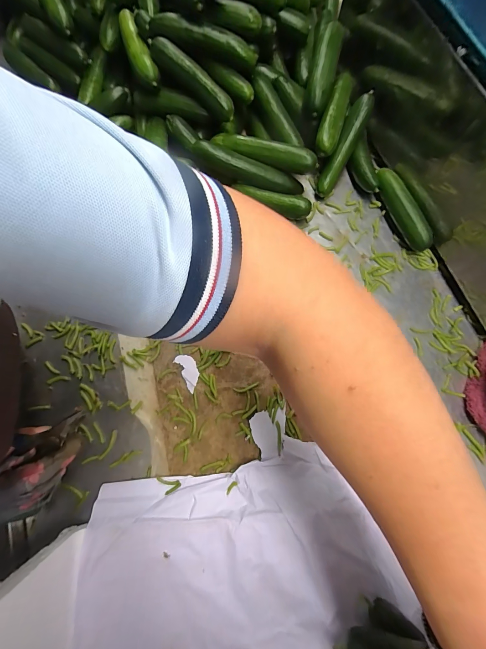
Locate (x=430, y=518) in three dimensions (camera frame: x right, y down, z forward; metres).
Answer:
(0.089, 0.092, 0.130)

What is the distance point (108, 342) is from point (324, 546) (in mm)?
339

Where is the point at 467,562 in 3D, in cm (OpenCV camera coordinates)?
(10.7, 11.3, 13.1)

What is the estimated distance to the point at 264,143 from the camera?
368 millimetres

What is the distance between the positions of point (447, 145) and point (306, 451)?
0.49 metres

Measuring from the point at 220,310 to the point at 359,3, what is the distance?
57.5 cm

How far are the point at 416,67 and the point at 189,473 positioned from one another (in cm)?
61.5

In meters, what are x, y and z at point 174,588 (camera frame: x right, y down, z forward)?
(-0.067, 0.260, 0.271)

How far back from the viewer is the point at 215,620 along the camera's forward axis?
26.4 cm

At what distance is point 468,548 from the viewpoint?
13.0 centimetres

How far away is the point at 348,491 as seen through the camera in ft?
0.99

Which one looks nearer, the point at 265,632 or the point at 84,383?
the point at 265,632

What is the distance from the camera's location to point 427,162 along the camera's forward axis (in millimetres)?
423

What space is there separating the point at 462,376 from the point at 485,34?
14.06 inches

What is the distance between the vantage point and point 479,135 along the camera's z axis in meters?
0.41

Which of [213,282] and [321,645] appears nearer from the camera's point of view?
[213,282]

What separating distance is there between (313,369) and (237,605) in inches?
11.24

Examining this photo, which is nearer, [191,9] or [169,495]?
[169,495]

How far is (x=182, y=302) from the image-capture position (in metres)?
0.12

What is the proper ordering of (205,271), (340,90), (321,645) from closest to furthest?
1. (205,271)
2. (321,645)
3. (340,90)

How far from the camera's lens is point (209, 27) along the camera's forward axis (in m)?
0.34

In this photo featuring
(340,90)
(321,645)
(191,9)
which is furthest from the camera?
(340,90)

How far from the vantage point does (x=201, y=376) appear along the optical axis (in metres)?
0.34
